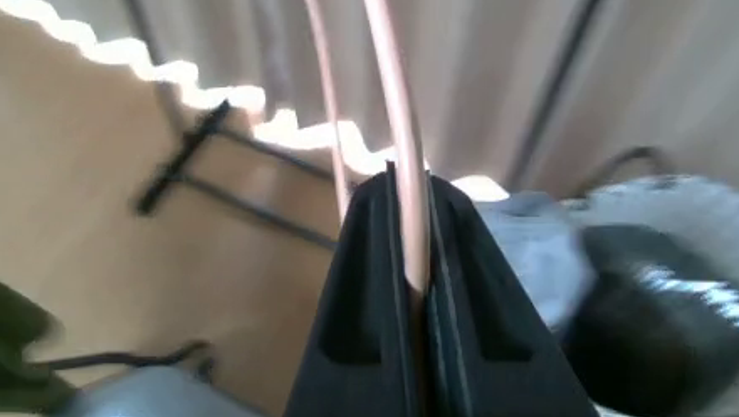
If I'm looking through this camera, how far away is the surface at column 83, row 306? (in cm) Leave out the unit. 117.4
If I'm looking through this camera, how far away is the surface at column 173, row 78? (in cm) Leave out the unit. 147.1
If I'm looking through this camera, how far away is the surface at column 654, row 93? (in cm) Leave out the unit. 84.2
